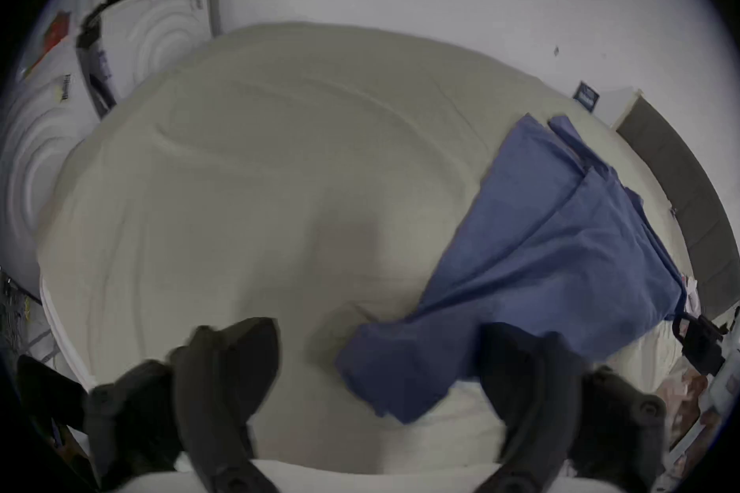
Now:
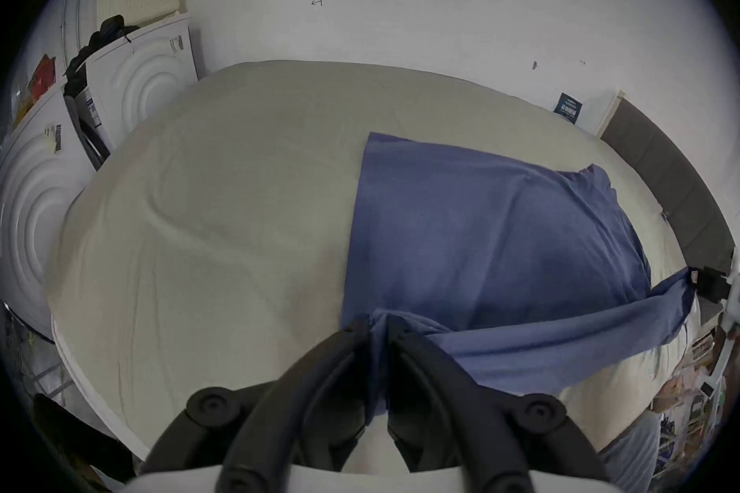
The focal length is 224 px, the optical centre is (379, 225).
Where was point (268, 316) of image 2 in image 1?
[281, 230]
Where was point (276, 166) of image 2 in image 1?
[301, 94]
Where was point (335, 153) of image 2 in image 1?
[364, 88]
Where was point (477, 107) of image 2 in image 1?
[500, 77]
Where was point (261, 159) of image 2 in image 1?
[285, 89]
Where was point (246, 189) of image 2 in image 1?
[267, 112]
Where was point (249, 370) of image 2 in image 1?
[249, 297]
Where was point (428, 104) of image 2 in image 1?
[454, 66]
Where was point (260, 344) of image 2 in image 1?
[267, 263]
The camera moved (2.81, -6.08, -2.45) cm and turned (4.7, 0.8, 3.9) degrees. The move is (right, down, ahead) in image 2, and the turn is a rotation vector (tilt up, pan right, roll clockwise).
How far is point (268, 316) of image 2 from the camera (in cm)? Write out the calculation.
Match in image 1: (281, 230)
Lens distortion: too large to triangulate
Estimated depth: about 17.4 cm
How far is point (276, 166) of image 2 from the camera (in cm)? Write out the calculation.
Match in image 1: (301, 94)
Lens distortion: too large to triangulate
Estimated depth: about 28.9 cm
